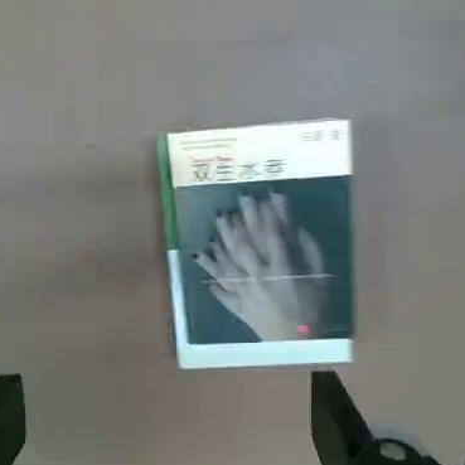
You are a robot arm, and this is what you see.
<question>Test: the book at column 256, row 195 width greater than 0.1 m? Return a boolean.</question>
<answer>true</answer>
